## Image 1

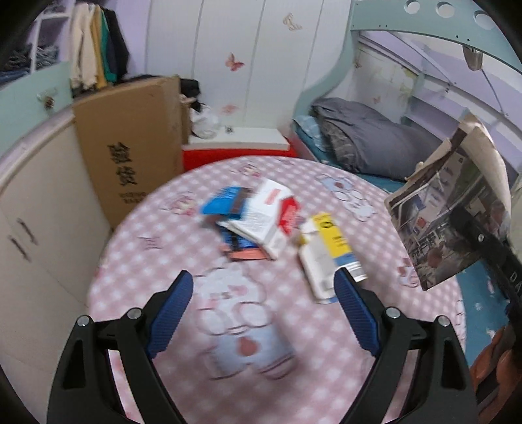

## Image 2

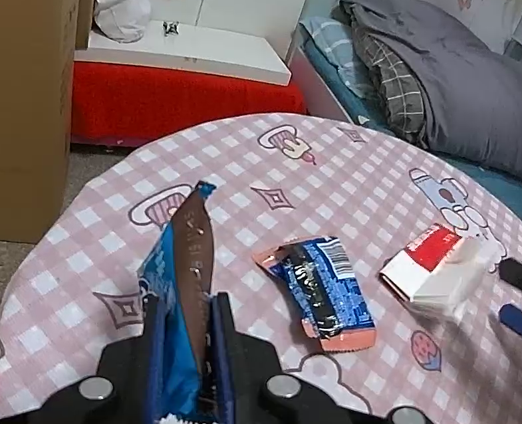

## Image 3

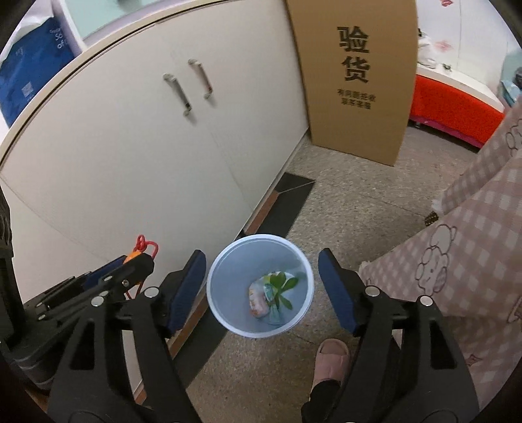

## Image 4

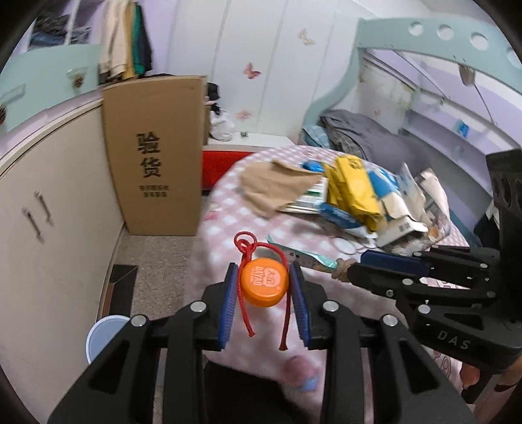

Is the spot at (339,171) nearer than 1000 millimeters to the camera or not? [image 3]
Yes
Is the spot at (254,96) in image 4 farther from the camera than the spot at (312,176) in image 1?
Yes
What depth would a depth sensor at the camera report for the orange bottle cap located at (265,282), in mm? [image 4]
108
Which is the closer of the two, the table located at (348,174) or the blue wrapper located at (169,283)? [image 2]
blue wrapper
